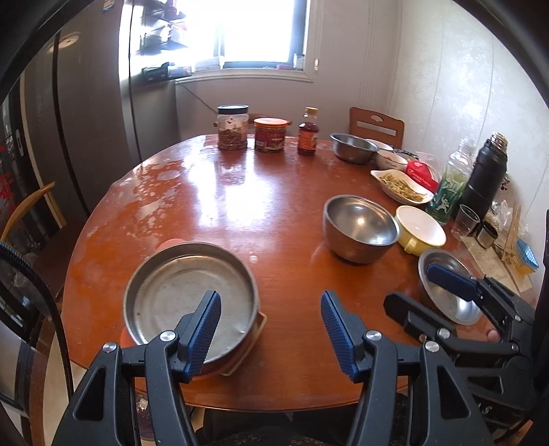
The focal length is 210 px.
the sauce bottle near x=307, y=133 z-depth (centimetres):
56.5
closer to camera (the large steel bowl near x=359, y=228 vs the shallow steel pan near x=171, y=291):
shallow steel pan
depth margin the surface at x=251, y=298 over the surface at x=354, y=336 (centimetres):
12.2
distant one of the surface at x=276, y=255, the surface at x=242, y=96:
surface at x=242, y=96
